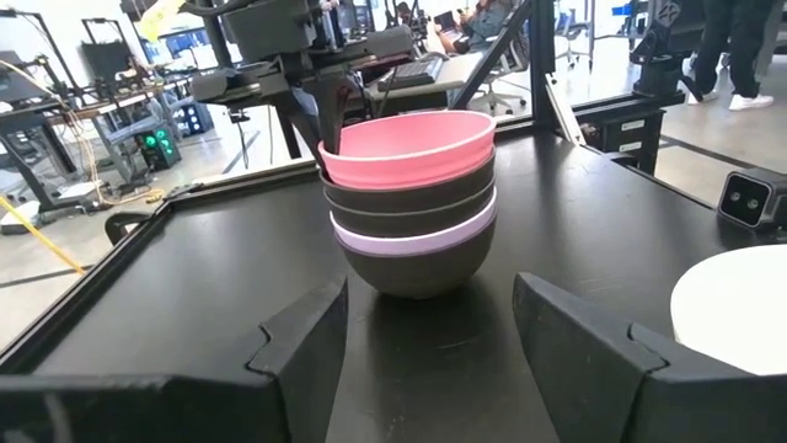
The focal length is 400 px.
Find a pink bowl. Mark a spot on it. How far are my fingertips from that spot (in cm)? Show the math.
Where the fingertips would meet: at (433, 295), depth ≈ 11.0 cm
Pink bowl: at (413, 137), depth ≈ 39.8 cm
Ahead = object depth - fingertip depth = 39.8 - 11.0 = 28.8 cm
Right of the fingertips ≈ 0.7 cm
Down from the fingertips ≈ -10.7 cm
Distance = sqrt(ahead^2 + right^2 + down^2) = sqrt(28.8^2 + 0.7^2 + (-10.7)^2) = 30.7 cm
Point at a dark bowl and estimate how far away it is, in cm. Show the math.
Position in the image: (413, 276)
Edges: (356, 272), (486, 255)
Size in pixels = sqrt((486 - 356)^2 + (272 - 255)^2) = 131 px
Physical size ≈ 11.1 cm
Distance from the camera = focal length * physical size / size in pixels = 400 * 11.1 / 131 = 33.9 cm
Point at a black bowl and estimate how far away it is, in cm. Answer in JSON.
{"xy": [424, 222], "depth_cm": 29.8}
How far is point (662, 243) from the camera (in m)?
0.384
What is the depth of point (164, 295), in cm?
47.1
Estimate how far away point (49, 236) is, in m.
3.234
